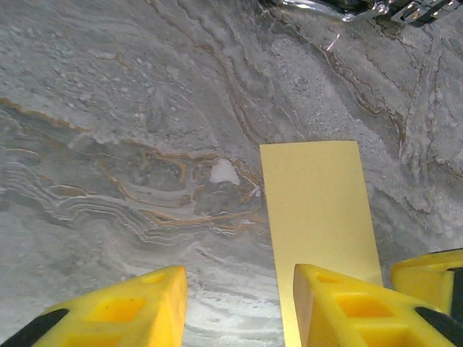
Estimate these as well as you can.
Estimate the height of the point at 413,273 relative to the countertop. 2.1 inches
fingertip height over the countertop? 3.6 inches
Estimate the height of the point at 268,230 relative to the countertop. 0.0 inches
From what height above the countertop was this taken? 7.0 inches
